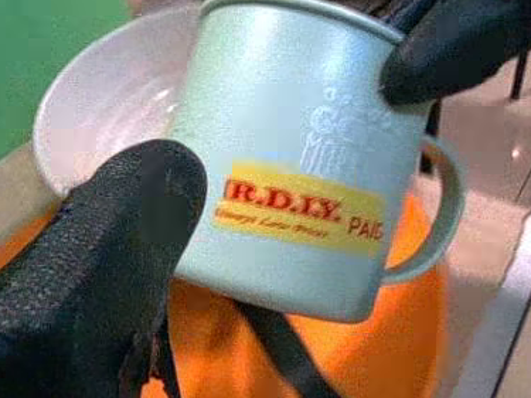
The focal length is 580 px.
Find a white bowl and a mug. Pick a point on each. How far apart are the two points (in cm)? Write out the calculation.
White bowl: at (111, 101), depth ≈ 34.1 cm
Mug: at (309, 156), depth ≈ 16.0 cm
Difference across the image ≈ 12.7 cm
Depth difference = 34.1 - 16.0 = 18.1 cm
Total distance = √(difference across the image² + depth difference²) = √(12.7² + 18.1²) = 22.1 cm
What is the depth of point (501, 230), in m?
0.307
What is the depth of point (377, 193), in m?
0.168
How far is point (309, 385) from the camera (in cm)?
24.0
